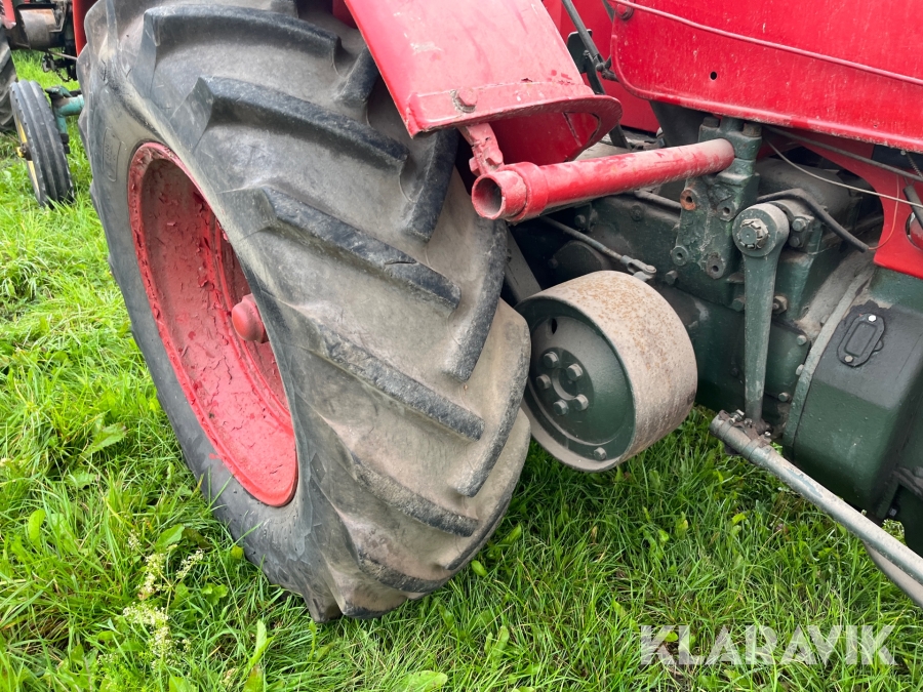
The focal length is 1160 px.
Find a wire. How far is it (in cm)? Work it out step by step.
Position in the image: (835, 181)
Opposite edges: (763, 140), (912, 205)
Span in the image = √((912 − 763)² + (205 − 140)²) = 163 px
Actual span ≈ 25.0 cm
Depth = focal length × actual span / span in the image = 1160 × 25.0 / 163 = 177.9 cm
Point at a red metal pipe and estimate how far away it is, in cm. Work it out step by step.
Position in the image: (592, 178)
Opposite edges: (473, 201), (733, 152)
Span in the image = √((733 − 473)² + (201 − 152)²) = 265 px
Actual span ≈ 38.0 cm
Depth = focal length × actual span / span in the image = 1160 × 38.0 / 265 = 166.3 cm
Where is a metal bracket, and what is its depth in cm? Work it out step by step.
Position in the image: (758, 292)
Opposite edges: (754, 423), (762, 204)
Span in the image = √((762 − 754)² + (423 − 204)²) = 219 px
Actual span ≈ 35.3 cm
Depth = focal length × actual span / span in the image = 1160 × 35.3 / 219 = 187.0 cm
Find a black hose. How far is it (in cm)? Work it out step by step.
Position in the image: (818, 212)
Opposite edges: (763, 195), (868, 246)
Span in the image = √((868 − 763)² + (246 − 195)²) = 117 px
Actual span ≈ 18.6 cm
Depth = focal length × actual span / span in the image = 1160 × 18.6 / 117 = 184.4 cm
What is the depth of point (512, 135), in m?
1.892
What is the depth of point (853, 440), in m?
1.857
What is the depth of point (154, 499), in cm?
245.7
